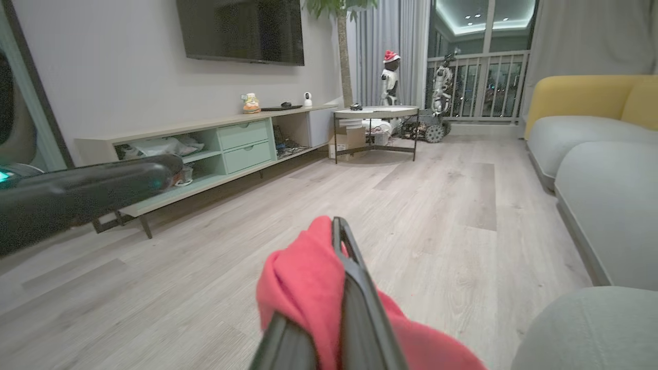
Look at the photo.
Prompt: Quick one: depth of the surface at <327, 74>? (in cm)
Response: 295.6 cm

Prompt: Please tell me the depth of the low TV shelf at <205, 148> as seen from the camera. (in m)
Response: 1.647 m

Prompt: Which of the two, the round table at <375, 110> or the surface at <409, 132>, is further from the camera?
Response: The surface at <409, 132>

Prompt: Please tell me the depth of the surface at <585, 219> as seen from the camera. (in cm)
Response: 93.6 cm

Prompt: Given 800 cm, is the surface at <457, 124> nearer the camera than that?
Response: Yes

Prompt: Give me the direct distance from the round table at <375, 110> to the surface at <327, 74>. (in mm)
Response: 1045 mm

